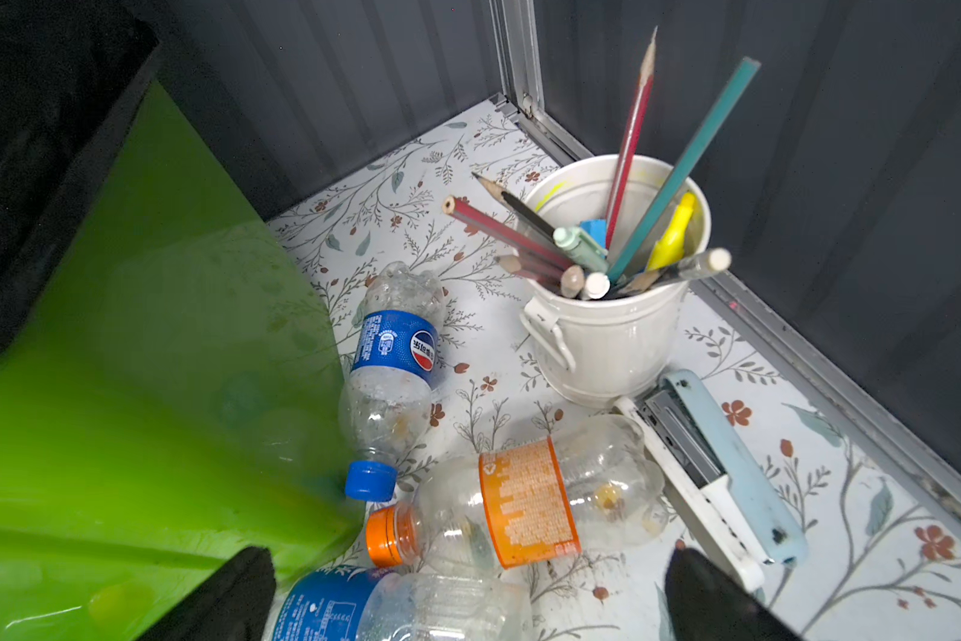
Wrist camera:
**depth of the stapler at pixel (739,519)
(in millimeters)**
200 mm.

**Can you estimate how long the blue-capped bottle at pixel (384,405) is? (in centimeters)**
16 cm.

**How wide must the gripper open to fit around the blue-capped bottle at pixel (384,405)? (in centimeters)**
6 cm.

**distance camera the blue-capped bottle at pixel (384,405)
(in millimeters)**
261 mm.

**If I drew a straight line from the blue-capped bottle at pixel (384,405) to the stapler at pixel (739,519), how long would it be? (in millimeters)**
203 mm.

